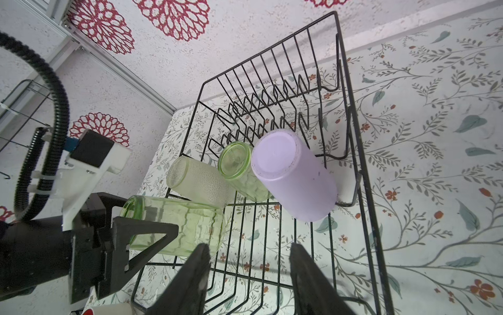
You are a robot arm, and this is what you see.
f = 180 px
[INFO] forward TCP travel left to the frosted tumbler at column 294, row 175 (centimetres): 8.6
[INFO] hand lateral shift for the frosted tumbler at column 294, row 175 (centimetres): right 4.7
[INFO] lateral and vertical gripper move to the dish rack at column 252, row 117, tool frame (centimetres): right 1.2, down 4.2
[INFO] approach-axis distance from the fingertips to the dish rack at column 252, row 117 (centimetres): 38.8
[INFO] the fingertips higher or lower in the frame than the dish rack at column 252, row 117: lower
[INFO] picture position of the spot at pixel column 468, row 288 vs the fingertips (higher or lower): lower
